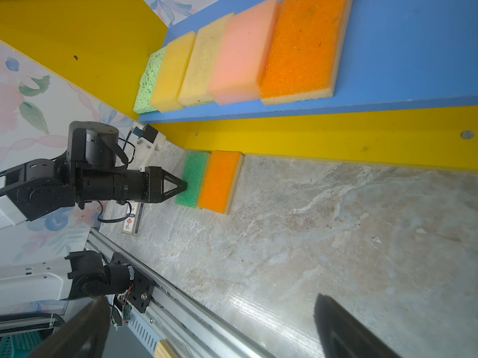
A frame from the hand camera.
From the hand camera's perspective, the yellow sponge at (195, 96) is offset from the gripper centerline by 61 millimetres up.
The lateral shift required before the jaws line up with the yellow sponge at (195, 96) is 20 millimetres left.
The gripper's remaining advance to be level with the yellow sponge at (195, 96) is 256 millimetres.
